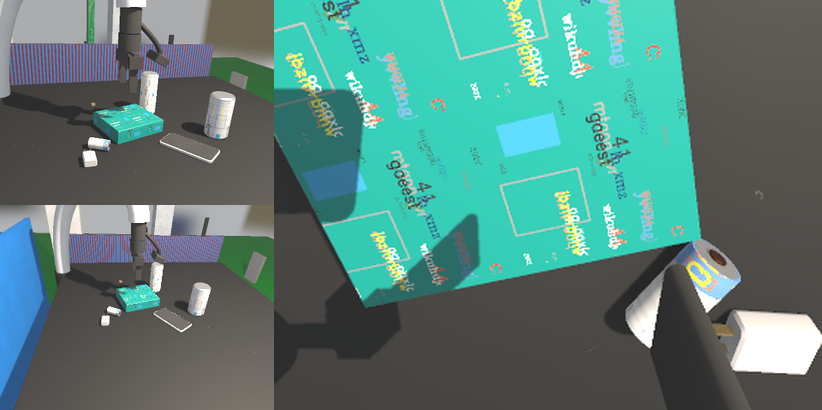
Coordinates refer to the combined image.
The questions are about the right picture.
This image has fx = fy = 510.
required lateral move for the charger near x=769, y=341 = right
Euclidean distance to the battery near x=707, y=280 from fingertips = 15.7 cm
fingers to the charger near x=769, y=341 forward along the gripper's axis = 10.2 cm
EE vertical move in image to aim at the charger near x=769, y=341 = down
